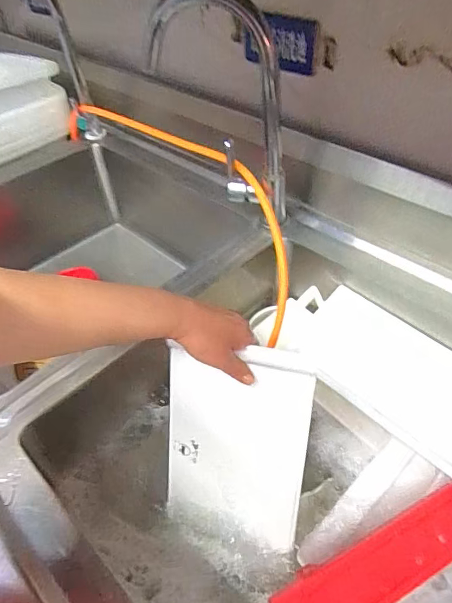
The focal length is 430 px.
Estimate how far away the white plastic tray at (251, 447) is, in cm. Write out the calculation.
Endpoints: (259, 345), (259, 547)
Real size: about 24.9 cm
Apparent size = 547 - 345 = 202 px
Distance from the camera = focal length * real size / apparent size = 430 * 24.9 / 202 = 53.0 cm
